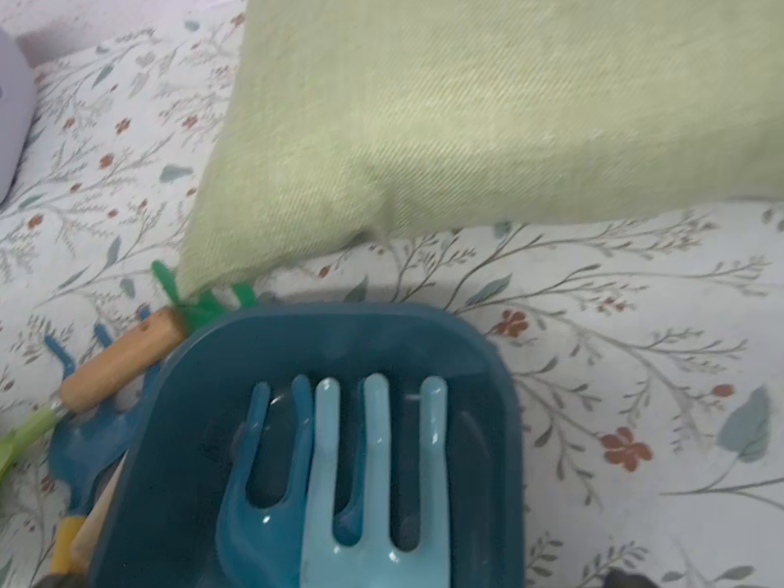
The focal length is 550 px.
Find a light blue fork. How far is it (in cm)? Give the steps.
Location: (375, 587)
Edge pixels: (301, 585), (449, 585)
Size in pixels = 449 - 301 = 148 px
Real size ~ 6.1 cm
Depth = focal length * real size / size in pixels = 550 * 6.1 / 148 = 22.7 cm
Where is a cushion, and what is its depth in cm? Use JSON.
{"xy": [576, 16], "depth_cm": 22.1}
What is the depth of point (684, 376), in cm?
25.0
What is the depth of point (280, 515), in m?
0.251
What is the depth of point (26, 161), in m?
0.514
